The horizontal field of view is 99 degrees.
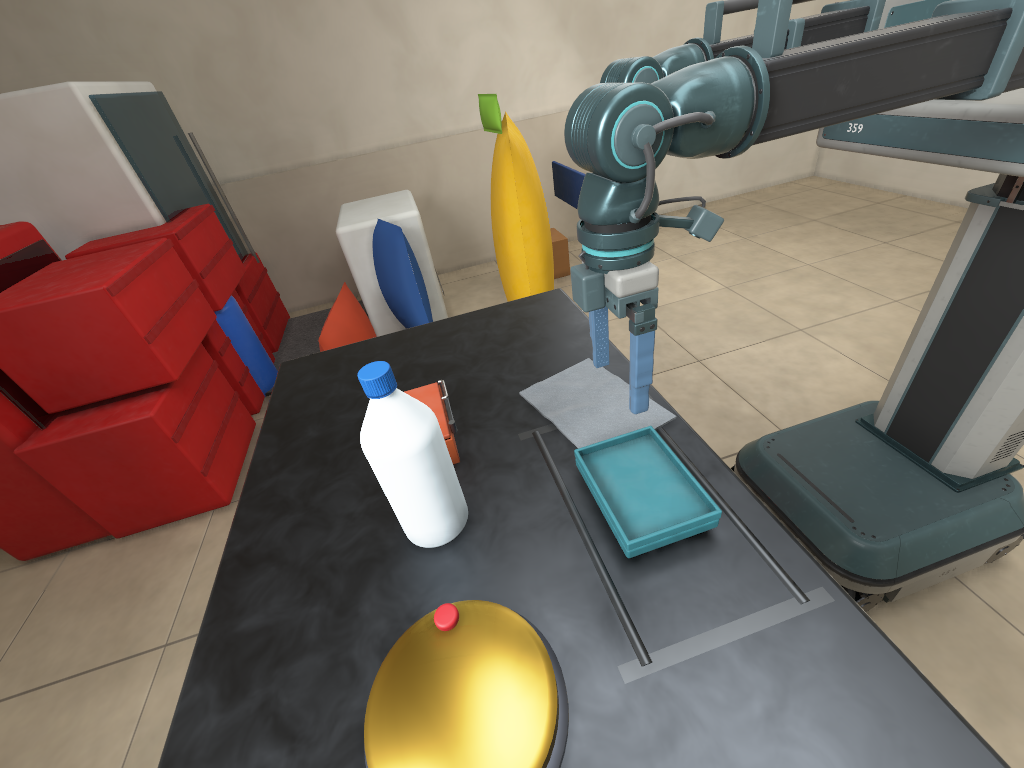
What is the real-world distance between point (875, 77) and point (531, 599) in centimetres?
58.0

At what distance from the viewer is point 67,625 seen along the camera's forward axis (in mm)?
1453

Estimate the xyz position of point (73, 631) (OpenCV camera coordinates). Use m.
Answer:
(-1.441, 0.813, 1.432)

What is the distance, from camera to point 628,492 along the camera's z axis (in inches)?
22.05

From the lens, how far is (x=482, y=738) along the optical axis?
0.373 metres

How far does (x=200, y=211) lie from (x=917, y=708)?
282.3cm

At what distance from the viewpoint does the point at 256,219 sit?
2869 mm

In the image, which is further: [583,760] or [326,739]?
[326,739]

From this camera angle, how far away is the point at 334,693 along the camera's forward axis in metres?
0.453

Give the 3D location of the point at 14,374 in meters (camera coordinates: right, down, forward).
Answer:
(-1.635, -0.031, 1.432)

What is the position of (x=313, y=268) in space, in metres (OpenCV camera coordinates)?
(-1.426, -0.830, 3.131)

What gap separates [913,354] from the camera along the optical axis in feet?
3.561

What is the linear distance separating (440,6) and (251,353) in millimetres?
2309

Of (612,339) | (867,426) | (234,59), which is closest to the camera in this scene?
(867,426)

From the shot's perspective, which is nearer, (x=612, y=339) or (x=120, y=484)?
(x=120, y=484)

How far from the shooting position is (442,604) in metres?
0.511

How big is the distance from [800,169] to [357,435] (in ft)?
15.088

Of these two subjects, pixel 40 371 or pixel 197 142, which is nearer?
pixel 40 371

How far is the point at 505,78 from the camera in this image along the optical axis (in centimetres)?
288.0

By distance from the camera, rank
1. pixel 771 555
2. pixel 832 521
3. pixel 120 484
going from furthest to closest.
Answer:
pixel 120 484
pixel 832 521
pixel 771 555

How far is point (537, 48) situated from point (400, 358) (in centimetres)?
286.0

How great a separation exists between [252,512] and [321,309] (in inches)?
111.69

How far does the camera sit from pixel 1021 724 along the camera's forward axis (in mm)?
918
